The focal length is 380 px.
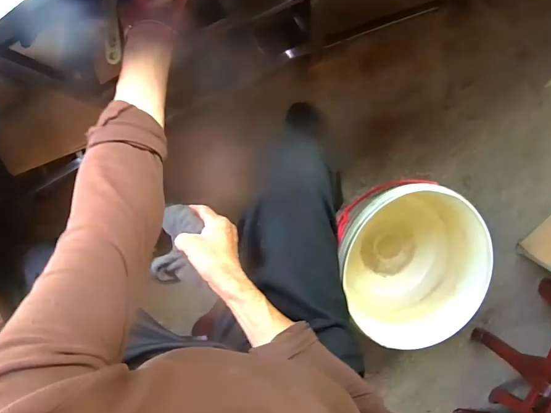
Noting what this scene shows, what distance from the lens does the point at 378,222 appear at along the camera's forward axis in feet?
3.09

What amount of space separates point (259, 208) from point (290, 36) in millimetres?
573

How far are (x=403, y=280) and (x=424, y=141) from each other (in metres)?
0.36

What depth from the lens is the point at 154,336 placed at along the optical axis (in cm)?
51.5

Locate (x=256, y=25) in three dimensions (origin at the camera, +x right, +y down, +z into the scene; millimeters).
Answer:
(-35, -452, 875)

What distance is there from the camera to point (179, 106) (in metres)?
0.96

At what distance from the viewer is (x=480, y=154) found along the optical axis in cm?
91.7

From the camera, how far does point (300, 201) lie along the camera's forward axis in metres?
0.46

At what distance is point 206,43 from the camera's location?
91.0 cm

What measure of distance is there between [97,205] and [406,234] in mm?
805

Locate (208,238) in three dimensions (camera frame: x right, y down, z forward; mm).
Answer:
(-84, 41, 476)

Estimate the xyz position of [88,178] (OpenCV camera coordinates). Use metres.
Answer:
(-0.168, -0.023, 0.314)

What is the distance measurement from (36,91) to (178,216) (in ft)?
2.26

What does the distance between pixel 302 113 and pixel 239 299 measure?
611 mm

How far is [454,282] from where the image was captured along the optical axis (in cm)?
78.3

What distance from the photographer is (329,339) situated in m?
0.45

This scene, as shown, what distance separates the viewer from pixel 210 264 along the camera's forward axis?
0.46m
